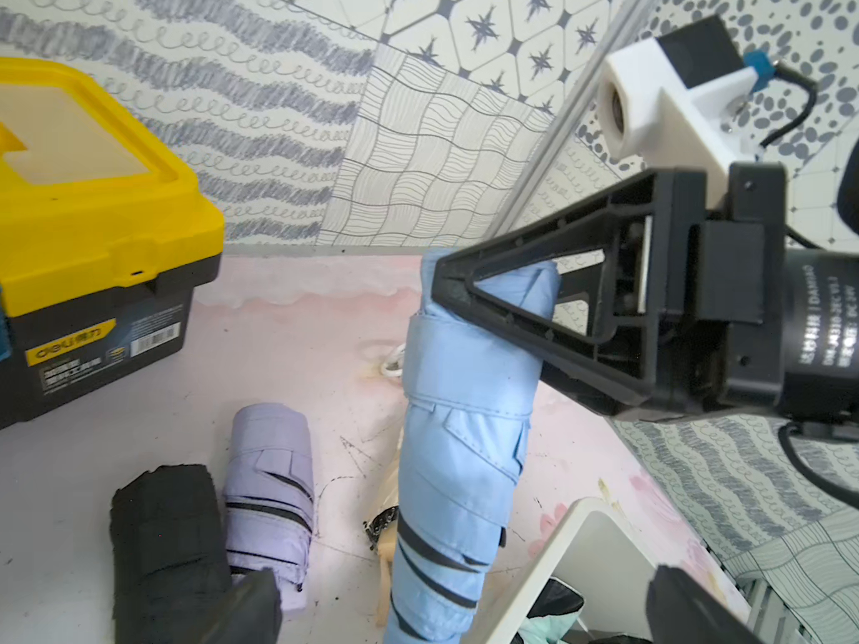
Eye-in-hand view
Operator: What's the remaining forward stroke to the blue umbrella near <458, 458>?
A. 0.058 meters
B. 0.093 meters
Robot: A.
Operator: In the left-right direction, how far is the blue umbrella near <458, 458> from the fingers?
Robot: Left by 0.002 meters
